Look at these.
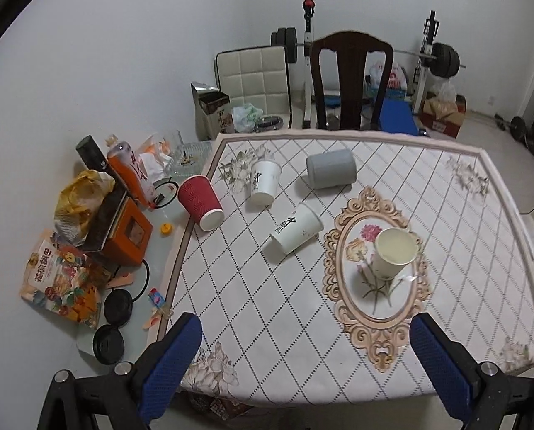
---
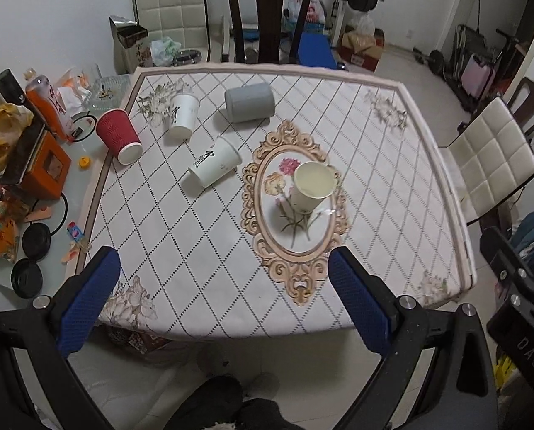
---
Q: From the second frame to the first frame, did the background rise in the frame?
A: no
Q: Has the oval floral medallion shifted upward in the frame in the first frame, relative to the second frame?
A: no
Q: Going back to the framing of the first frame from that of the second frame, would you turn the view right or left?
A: left
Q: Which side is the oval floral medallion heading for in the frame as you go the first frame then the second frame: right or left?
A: left
